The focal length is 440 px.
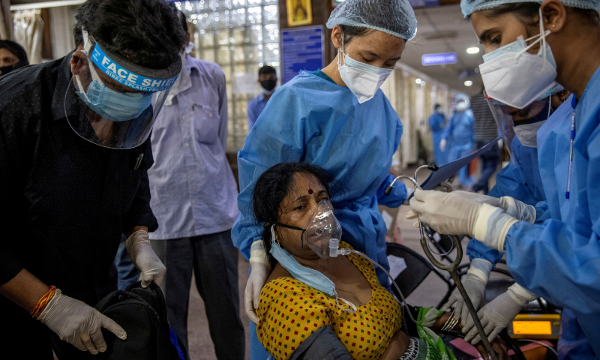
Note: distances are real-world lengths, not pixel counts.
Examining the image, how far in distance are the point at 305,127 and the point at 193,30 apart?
1601 mm

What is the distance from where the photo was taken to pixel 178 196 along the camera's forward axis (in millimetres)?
2115

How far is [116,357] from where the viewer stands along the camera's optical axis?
1.17 m

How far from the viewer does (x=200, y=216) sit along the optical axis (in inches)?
82.0

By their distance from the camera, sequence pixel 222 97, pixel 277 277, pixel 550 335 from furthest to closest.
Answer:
pixel 222 97 → pixel 550 335 → pixel 277 277

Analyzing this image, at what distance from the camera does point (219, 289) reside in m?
2.09

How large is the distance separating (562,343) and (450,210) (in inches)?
25.0

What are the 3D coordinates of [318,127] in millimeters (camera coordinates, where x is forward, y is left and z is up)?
(1491, -63, 181)

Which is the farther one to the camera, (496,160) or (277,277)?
(496,160)

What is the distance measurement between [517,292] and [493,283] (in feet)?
1.96

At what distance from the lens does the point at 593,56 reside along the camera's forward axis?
0.99 meters

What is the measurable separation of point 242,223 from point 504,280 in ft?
4.05

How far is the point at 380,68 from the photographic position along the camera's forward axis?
1503 mm

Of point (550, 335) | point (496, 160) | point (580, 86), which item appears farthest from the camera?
point (496, 160)

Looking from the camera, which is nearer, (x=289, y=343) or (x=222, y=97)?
(x=289, y=343)

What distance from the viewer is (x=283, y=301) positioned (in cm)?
128

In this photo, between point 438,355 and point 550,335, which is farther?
point 550,335

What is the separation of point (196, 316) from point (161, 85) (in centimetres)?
221

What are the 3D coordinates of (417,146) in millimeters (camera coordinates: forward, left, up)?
(13156, -3537, 1006)

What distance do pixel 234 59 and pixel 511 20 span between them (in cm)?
373

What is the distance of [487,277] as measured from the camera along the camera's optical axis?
1.54 meters

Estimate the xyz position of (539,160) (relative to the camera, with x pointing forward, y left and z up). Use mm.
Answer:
(1206, -662, 53)

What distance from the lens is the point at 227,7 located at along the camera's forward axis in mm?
4383
